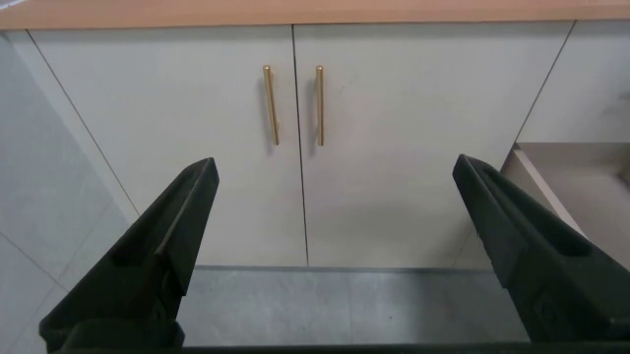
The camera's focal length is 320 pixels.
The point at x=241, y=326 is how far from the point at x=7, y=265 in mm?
603 mm

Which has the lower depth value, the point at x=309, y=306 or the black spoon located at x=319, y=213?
no black spoon in view

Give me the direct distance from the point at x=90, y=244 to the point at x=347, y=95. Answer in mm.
627 mm

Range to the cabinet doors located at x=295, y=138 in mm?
625 mm

